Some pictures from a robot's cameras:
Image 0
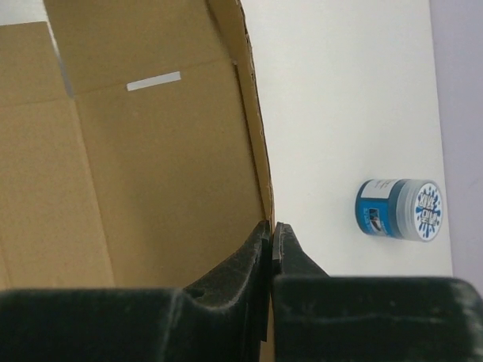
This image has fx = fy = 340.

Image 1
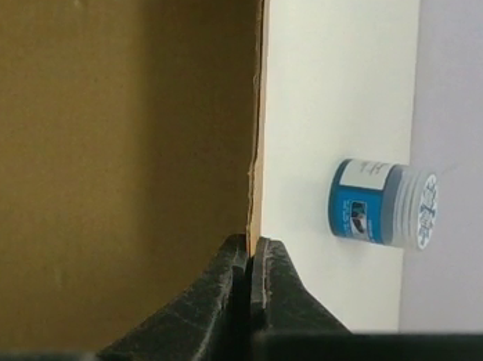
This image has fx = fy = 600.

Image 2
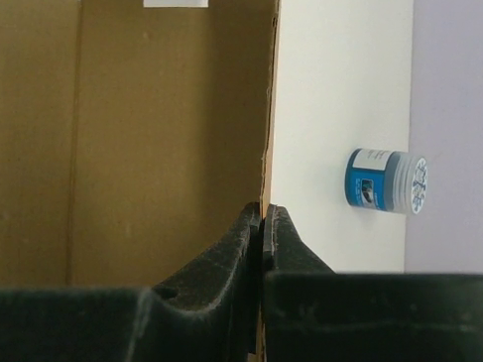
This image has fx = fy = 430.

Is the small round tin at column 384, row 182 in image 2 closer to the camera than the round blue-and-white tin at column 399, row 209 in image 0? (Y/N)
N.

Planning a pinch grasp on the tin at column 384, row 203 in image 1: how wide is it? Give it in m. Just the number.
0.082

